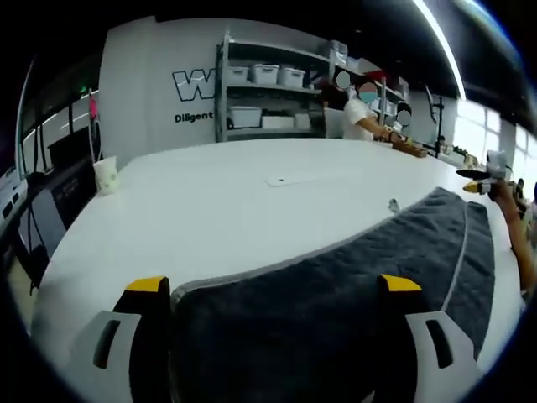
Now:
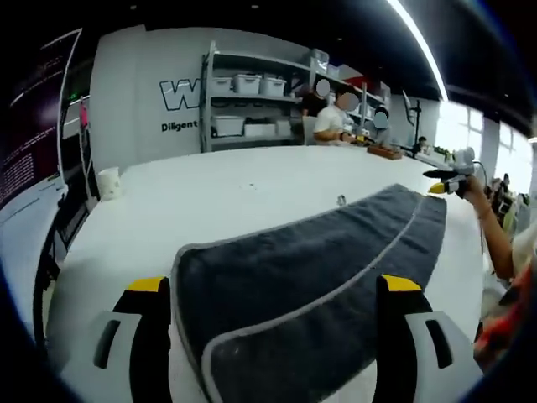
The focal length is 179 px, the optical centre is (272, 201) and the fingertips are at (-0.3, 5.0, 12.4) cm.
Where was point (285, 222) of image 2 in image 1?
[334, 237]
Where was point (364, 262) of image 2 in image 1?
[441, 295]
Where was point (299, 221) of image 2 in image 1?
[354, 237]
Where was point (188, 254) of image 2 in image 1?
[190, 298]
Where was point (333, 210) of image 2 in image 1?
[389, 219]
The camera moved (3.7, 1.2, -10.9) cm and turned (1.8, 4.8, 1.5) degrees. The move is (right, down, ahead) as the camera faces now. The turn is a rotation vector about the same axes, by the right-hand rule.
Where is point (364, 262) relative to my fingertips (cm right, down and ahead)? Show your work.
Same point in image 1: (441, 295)
Lens distortion: too large to triangulate
Depth ≈ 21.7 cm
Right of the camera ≈ 13.0 cm
Down from the camera ≈ 8.5 cm
Offset = (right, down, depth) − fingertips = (13.0, 8.5, 21.7) − (-0.3, 5.0, 12.4) = (13.3, 3.5, 9.3) cm
Would closing now pinch that exact spot? no
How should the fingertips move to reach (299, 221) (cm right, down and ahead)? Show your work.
Same point in image 1: (354, 237)
Lens distortion: too large to triangulate
Depth ≈ 31.8 cm
Right of the camera ≈ 5.0 cm
Down from the camera ≈ 3.5 cm
Offset = (right, down, depth) − fingertips = (5.0, 3.5, 31.8) − (-0.3, 5.0, 12.4) = (5.3, -1.5, 19.4) cm
Would closing now pinch that exact spot? no
